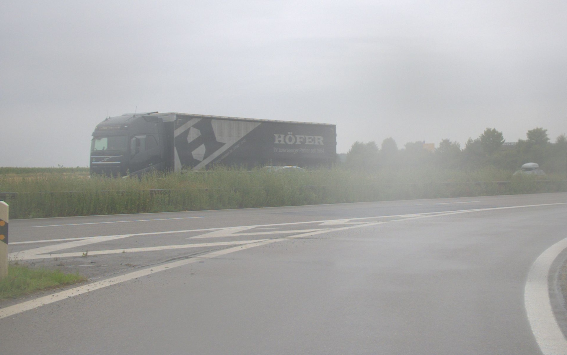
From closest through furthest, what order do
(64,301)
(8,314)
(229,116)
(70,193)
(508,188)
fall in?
(8,314)
(64,301)
(70,193)
(229,116)
(508,188)

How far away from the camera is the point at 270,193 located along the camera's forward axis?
1490 inches

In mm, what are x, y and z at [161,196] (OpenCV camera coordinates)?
(-3952, 753, 33290)

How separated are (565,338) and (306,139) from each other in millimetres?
45078

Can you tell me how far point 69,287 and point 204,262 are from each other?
139 inches

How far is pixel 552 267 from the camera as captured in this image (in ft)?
49.5

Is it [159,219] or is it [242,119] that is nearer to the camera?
[159,219]

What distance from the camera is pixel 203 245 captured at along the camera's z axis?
711 inches

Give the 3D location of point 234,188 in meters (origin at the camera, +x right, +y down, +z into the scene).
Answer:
(-1.71, 0.50, 36.59)

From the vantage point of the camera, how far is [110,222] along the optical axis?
25.4 meters

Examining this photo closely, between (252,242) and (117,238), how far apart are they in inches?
107

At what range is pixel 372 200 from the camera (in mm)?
43648

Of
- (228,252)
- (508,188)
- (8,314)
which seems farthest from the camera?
(508,188)

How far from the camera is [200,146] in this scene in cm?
4677

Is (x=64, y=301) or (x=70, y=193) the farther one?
(x=70, y=193)

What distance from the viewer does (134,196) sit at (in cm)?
3225

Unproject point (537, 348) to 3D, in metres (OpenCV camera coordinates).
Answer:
(2.18, 1.48, 8.62)

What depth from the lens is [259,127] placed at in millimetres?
50263

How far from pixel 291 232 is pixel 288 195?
17.2 meters

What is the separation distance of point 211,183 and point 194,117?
37.9 feet

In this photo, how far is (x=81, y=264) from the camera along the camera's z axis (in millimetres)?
14708

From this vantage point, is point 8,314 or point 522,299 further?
point 522,299

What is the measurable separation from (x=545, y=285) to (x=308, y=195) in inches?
1060
